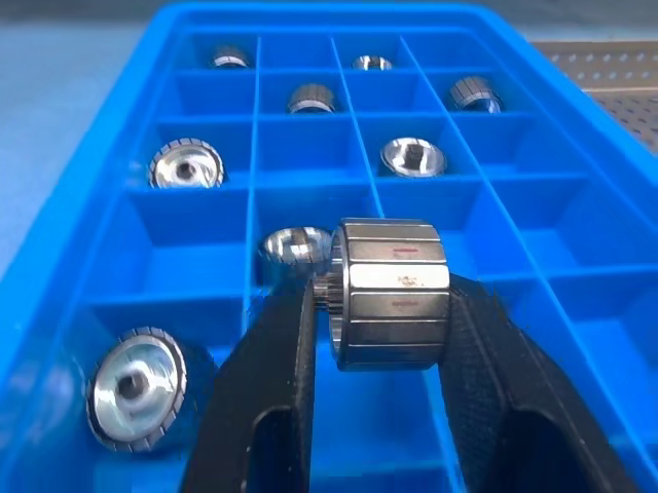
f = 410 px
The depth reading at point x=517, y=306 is 6 inches.
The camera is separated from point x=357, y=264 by 3 inches.
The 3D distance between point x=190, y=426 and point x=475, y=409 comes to 4 inches.
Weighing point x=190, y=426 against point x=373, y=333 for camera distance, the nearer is point x=373, y=333.
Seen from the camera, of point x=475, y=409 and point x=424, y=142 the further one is point x=424, y=142.
